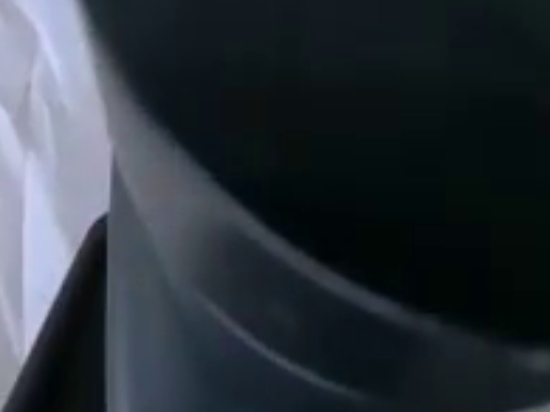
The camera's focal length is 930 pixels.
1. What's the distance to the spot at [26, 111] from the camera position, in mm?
252 millimeters
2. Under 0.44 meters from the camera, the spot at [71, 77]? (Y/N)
Y
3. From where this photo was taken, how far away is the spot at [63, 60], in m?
0.258 meters
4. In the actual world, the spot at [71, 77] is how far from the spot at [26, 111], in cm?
1.6 centimeters
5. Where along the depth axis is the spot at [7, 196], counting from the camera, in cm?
24.5 centimeters
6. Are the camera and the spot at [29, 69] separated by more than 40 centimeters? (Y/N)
N
